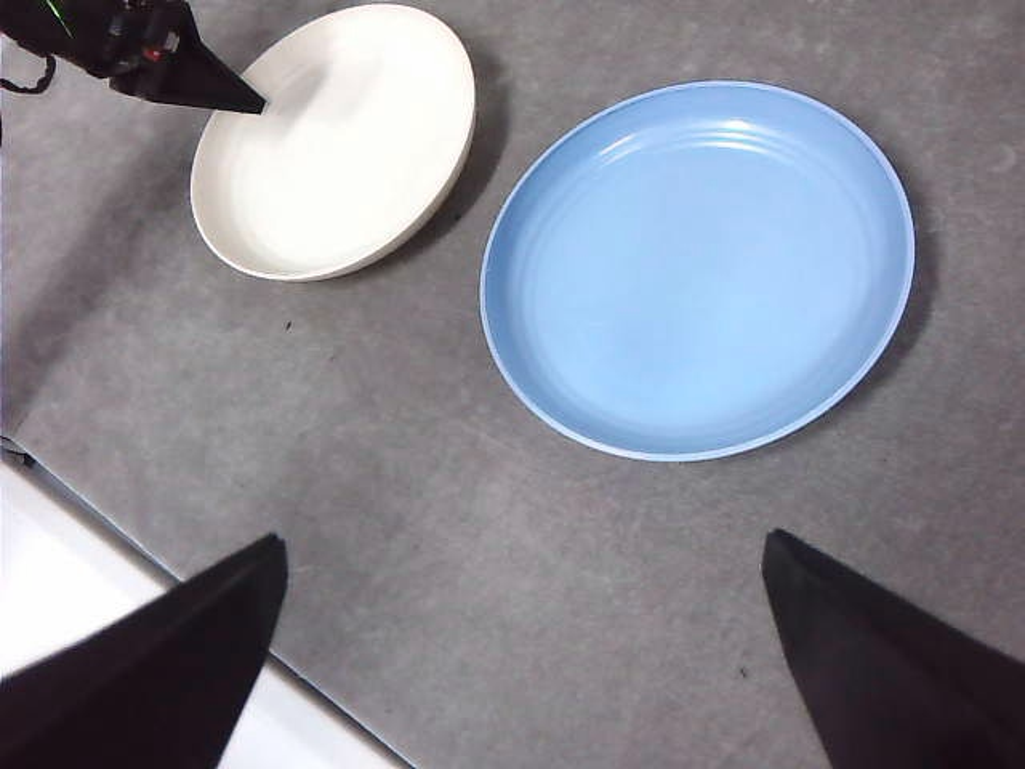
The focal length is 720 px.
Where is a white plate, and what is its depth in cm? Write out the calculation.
Location: (329, 136)
Endpoints: (223, 258), (450, 31)
Size in the image = sqrt((450 - 223)**2 + (258 - 31)**2) = 321 px
Actual size ~ 19.5 cm
Depth = focal length * actual size / size in the image = 720 * 19.5 / 321 = 43.7 cm
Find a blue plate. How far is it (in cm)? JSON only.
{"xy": [699, 265], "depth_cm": 35.9}
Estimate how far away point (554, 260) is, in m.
0.39
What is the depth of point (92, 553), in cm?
42.6
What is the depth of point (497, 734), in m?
0.32
